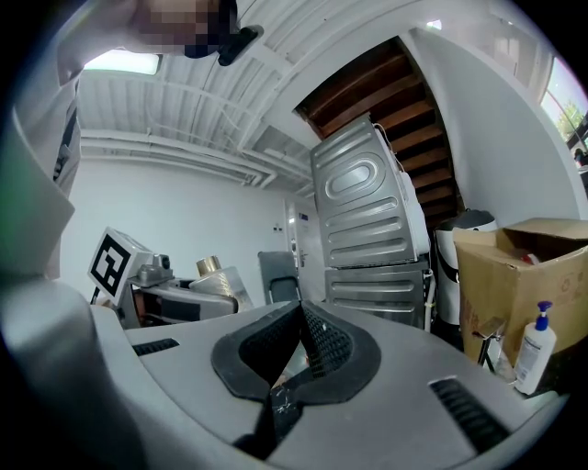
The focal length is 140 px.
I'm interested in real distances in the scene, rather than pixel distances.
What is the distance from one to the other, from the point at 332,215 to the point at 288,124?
48.39 inches

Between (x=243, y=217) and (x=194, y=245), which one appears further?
(x=243, y=217)

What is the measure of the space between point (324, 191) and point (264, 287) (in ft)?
4.779

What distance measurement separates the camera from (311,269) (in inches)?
100.00

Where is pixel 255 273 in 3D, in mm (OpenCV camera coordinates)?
(-616, 563, 1903)

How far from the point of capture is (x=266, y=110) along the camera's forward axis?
1.025m

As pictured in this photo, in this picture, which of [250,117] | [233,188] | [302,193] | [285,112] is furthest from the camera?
[302,193]

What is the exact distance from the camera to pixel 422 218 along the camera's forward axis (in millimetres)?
474

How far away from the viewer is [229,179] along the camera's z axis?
1940mm

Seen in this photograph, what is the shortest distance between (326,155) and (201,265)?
90.0 centimetres

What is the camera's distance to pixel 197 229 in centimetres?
150.9

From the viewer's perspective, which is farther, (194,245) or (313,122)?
(194,245)

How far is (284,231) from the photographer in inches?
96.00

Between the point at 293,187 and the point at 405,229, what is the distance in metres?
2.519

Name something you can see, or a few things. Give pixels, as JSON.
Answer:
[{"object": "cardboard box", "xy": [520, 275]}, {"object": "pump bottle", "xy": [534, 349]}]

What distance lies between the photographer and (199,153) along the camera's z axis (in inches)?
53.42

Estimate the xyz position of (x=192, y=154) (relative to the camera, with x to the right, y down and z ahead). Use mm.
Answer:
(-1307, -978, 1320)

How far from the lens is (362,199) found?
25.05 inches
